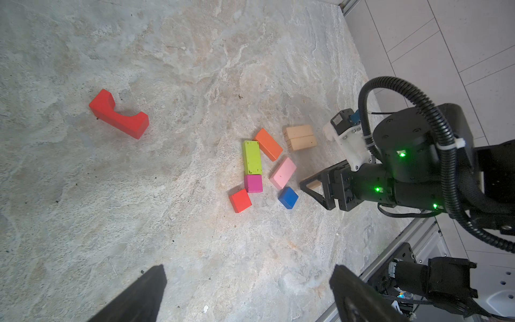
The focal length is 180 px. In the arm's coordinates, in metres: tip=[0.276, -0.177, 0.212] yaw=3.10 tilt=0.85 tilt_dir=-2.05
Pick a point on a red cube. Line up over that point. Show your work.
Red cube: at (240, 201)
Going straight down, the gripper lands at: (187, 244)
Error right in the picture ≈ 0.077 m
Error up in the picture ≈ 0.063 m
Picture right, in the arm's axes = (cos(yaw), sin(yaw)) = (cos(3.10), sin(3.10)) = (-0.999, 0.042)
Picture up, in the arm's axes = (-sin(yaw), cos(yaw)) = (-0.042, -0.999)
Move = error right × picture right + error up × picture up = 0.077 × (-0.999, 0.042) + 0.063 × (-0.042, -0.999) = (-0.080, -0.060) m
Goal = tip + move = (0.276, -0.177) + (-0.080, -0.060) = (0.196, -0.237) m
Distance to move = √((-0.080)² + (-0.060)²) = 0.100 m
Lined up to begin with (within 0.02 m)? 0.100 ≥ 0.02, so no
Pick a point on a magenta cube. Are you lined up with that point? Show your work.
Magenta cube: at (252, 183)
Going straight down, the gripper lands at: (187, 244)
Error right in the picture ≈ 0.101 m
Error up in the picture ≈ 0.093 m
Picture right, in the arm's axes = (cos(yaw), sin(yaw)) = (cos(3.10), sin(3.10)) = (-0.999, 0.042)
Picture up, in the arm's axes = (-sin(yaw), cos(yaw)) = (-0.042, -0.999)
Move = error right × picture right + error up × picture up = 0.101 × (-0.999, 0.042) + 0.093 × (-0.042, -0.999) = (-0.105, -0.089) m
Goal = tip + move = (0.276, -0.177) + (-0.105, -0.089) = (0.171, -0.266) m
Distance to move = √((-0.105)² + (-0.089)²) = 0.138 m
Lined up (within 0.02 m)? 0.138 ≥ 0.02, so no
